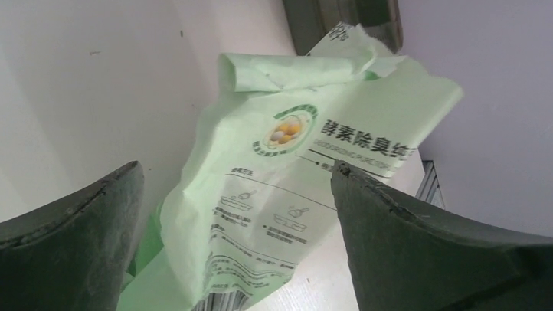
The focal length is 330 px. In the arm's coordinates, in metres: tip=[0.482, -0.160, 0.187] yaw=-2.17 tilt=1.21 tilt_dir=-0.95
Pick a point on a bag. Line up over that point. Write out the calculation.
Bag: at (348, 104)
Spot straight below the gripper: (183, 172)
Gap right in the image ≈ 0.110 m
Gap up in the image ≈ 0.050 m
Image right, in the arm's axes = (cos(yaw), sin(yaw)) = (cos(-2.17), sin(-2.17)) = (-0.564, -0.826)
Image up, in the arm's axes = (-sin(yaw), cos(yaw)) = (0.826, -0.564)
Move = gap right * image right + gap up * image up = 0.110 * (-0.564, -0.826) + 0.050 * (0.826, -0.564) = (-0.021, -0.119) m
New position = tip + move = (0.482, -0.160) + (-0.021, -0.119) = (0.461, -0.279) m
Length of the move = sqrt((-0.021)^2 + (-0.119)^2) = 0.121 m
Lined up already (within 0.02 m)? 0.121 >= 0.02, so no
